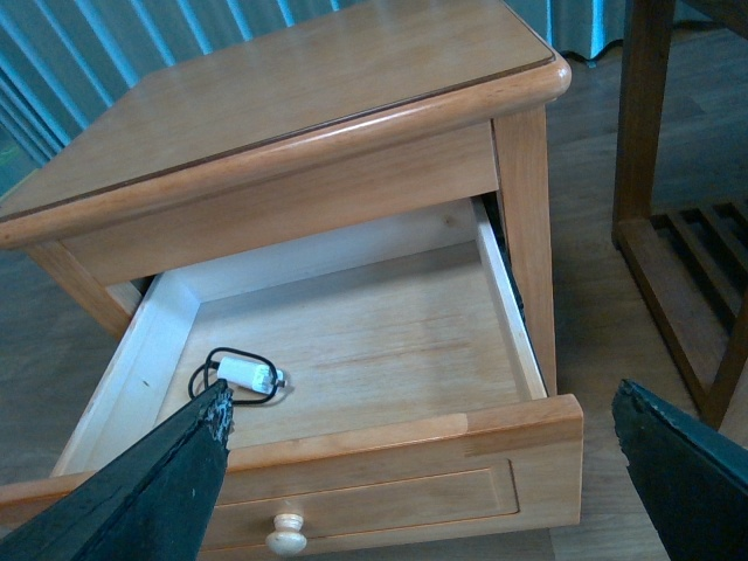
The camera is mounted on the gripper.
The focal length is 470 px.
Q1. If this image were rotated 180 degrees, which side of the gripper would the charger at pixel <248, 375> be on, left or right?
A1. right

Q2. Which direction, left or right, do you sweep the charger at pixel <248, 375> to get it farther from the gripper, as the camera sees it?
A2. left

